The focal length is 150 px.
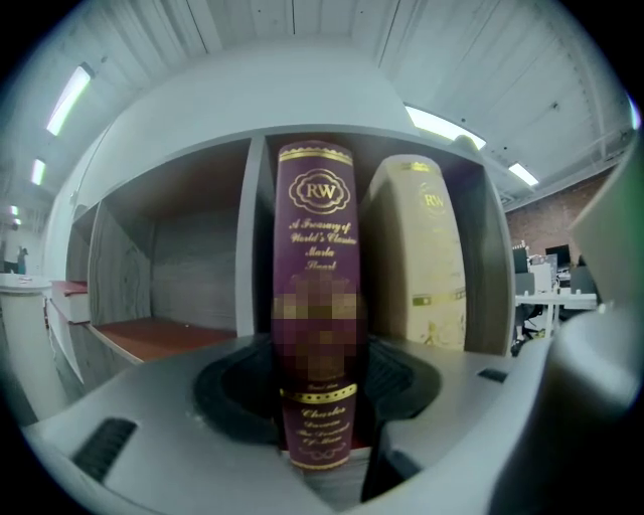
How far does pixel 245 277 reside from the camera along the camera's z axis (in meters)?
0.09

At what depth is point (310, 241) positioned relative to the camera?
73mm

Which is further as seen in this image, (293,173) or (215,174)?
(215,174)

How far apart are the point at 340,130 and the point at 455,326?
0.16 meters

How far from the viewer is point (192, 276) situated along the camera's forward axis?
0.22 metres

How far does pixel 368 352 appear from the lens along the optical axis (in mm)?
75

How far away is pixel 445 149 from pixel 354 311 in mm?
179

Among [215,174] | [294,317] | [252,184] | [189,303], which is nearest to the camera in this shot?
[294,317]

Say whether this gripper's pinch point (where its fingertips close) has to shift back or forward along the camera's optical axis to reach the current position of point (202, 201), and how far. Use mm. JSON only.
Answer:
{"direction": "forward", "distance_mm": 79}

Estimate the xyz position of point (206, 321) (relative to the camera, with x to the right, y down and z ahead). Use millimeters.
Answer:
(-192, 107, 208)

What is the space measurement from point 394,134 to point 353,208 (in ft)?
0.33

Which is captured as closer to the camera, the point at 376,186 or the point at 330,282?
the point at 330,282

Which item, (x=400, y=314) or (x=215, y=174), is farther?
(x=215, y=174)

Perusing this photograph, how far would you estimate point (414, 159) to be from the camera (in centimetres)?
7.8

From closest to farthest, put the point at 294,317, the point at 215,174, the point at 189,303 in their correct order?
the point at 294,317
the point at 215,174
the point at 189,303

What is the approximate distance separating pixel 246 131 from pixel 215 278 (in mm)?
214

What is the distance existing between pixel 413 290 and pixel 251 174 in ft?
0.41

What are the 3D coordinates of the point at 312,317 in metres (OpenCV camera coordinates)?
(-0.004, 0.028, 0.069)

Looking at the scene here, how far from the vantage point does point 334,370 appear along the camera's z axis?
68mm

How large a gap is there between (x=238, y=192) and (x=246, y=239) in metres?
0.14

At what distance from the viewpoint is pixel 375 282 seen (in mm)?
109

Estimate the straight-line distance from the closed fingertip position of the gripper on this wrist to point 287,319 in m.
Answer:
0.05

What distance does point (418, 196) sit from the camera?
75 mm

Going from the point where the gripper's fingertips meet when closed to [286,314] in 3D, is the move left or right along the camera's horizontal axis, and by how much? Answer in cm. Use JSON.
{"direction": "left", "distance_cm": 2.6}

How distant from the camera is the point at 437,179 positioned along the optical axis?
7.7 cm

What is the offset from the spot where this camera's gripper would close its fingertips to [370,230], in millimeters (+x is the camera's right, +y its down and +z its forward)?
(31, -75, 6)

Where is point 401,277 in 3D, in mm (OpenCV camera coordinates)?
(44, 11, 77)
